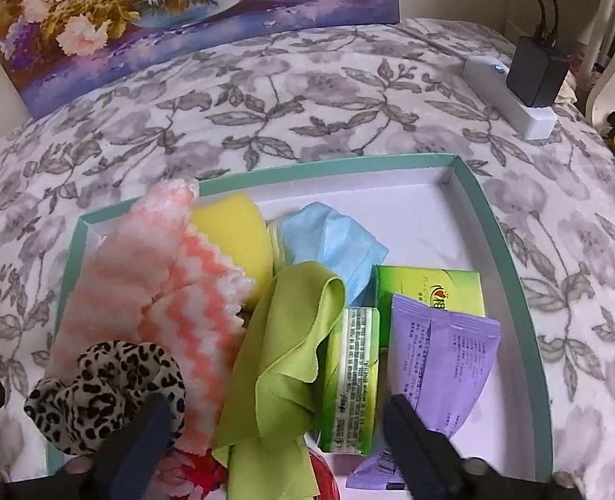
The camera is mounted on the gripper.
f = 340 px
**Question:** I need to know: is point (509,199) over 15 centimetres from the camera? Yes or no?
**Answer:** yes

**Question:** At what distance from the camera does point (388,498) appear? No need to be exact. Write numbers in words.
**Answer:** fourteen centimetres

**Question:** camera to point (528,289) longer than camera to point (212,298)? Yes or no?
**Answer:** yes

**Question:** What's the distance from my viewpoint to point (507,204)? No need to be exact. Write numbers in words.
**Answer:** twenty-three centimetres

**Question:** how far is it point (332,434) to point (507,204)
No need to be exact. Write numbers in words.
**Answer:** twenty-two centimetres

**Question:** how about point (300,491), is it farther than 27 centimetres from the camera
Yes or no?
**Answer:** no

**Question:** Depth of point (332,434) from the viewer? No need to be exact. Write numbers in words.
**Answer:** twelve centimetres

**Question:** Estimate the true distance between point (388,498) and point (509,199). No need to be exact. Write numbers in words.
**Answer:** twenty-three centimetres

